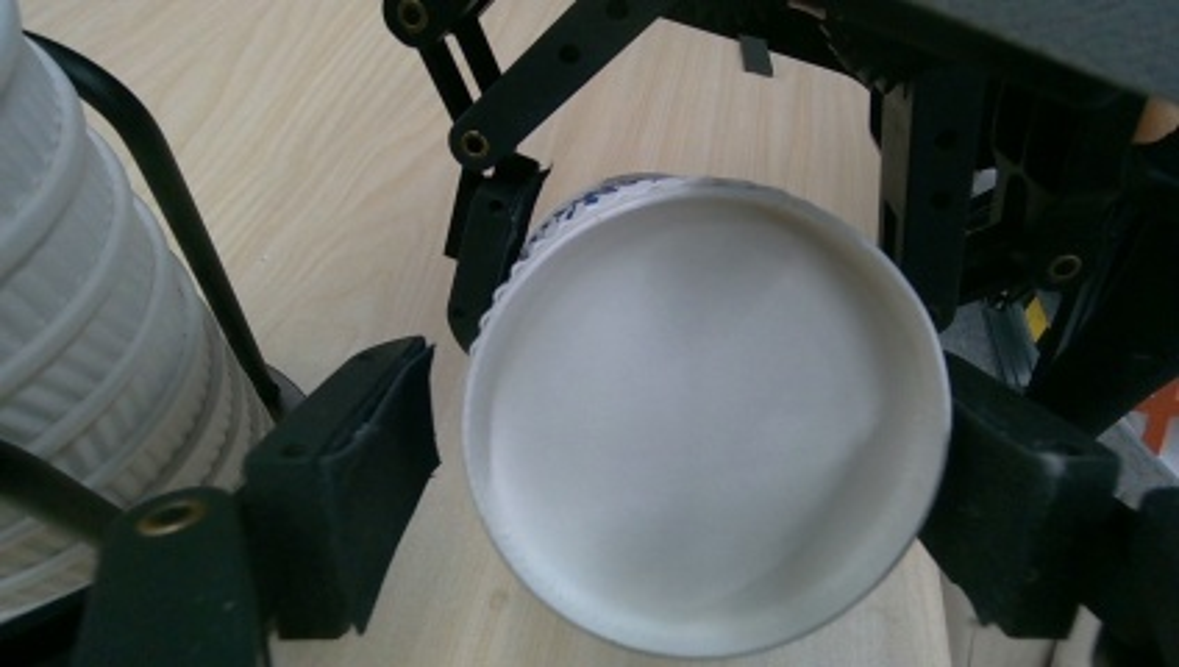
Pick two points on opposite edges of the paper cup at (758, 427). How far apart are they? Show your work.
Real size: about 5.9 cm
Endpoints: (467, 379), (942, 458)
Size in the image = sqrt((942 - 467)^2 + (458 - 379)^2) = 482 px
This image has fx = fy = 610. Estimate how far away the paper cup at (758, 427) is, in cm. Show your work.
Depth = focal length * real size / size in the image = 610 * 5.9 / 482 = 7.5 cm
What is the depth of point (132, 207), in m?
0.10
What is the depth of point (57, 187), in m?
0.08
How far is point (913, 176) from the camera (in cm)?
9.5
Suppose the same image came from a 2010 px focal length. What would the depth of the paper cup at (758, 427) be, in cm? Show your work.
Depth = focal length * real size / size in the image = 2010 * 5.9 / 482 = 24.6 cm
